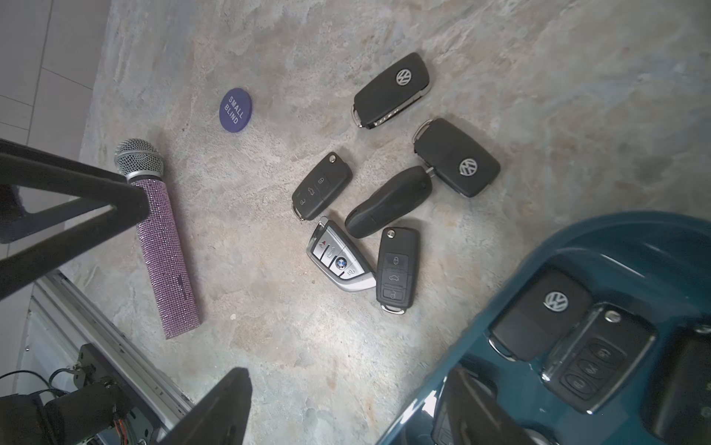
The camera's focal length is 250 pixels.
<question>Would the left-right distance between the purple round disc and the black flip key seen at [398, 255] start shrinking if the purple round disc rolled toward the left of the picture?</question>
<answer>No.</answer>
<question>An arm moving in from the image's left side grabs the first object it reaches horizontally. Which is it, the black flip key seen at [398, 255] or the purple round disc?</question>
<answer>The purple round disc.</answer>
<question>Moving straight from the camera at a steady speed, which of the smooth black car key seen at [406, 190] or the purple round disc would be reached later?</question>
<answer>The purple round disc.</answer>
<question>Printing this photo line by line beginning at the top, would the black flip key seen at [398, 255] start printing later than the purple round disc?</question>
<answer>Yes.</answer>
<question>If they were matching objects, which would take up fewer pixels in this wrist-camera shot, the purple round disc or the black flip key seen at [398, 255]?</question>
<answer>The purple round disc.</answer>
